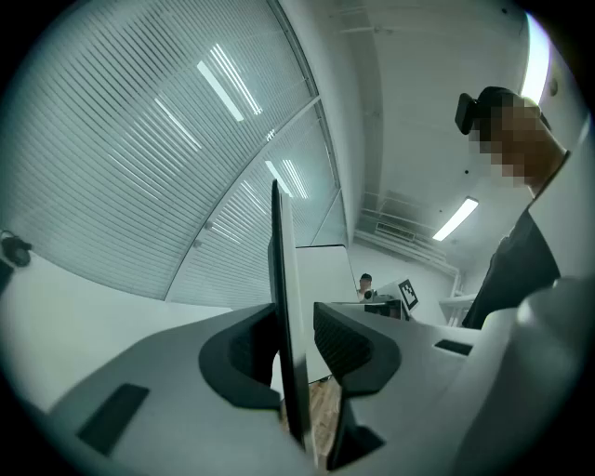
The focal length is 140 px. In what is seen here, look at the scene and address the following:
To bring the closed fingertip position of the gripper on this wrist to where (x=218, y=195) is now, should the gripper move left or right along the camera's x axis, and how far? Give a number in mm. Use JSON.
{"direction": "left", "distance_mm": 416}

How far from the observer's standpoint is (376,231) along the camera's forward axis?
147.12 inches

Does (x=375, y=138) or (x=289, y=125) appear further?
(x=375, y=138)

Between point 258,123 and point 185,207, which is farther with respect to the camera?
point 258,123

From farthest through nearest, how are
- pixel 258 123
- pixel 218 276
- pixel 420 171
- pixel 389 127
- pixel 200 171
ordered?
1. pixel 420 171
2. pixel 389 127
3. pixel 218 276
4. pixel 258 123
5. pixel 200 171

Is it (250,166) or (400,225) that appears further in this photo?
(400,225)

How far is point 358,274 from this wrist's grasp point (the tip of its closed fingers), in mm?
4086

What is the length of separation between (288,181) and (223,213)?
575mm

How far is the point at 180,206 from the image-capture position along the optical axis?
1.696 feet

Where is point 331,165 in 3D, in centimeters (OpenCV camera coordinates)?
(40.2, -86.2, 156.5)

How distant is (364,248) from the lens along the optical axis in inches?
160.92

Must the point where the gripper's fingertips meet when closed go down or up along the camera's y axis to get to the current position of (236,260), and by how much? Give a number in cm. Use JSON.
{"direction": "down", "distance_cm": 10.6}

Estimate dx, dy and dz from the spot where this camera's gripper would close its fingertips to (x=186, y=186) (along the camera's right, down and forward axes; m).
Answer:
(-0.505, -0.280, 0.398)

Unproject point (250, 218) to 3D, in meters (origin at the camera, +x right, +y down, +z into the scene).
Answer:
(-0.309, -0.119, 0.882)

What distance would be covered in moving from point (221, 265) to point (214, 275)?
3.12 inches

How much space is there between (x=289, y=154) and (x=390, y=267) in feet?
14.048

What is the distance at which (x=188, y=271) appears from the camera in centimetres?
62.5

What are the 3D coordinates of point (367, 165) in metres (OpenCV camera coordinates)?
(1.500, -1.561, 2.655)

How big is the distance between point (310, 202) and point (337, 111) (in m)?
1.105

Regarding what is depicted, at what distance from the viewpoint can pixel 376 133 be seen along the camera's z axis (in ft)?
6.553

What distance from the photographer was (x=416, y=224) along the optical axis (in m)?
3.213

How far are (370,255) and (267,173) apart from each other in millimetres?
4046

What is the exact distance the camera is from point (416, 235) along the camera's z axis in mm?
3430

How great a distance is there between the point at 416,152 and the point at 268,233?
2.935 metres

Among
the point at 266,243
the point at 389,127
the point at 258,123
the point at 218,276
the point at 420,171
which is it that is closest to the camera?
the point at 258,123

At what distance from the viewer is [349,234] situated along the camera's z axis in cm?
351.2

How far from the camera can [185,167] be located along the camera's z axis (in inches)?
18.65
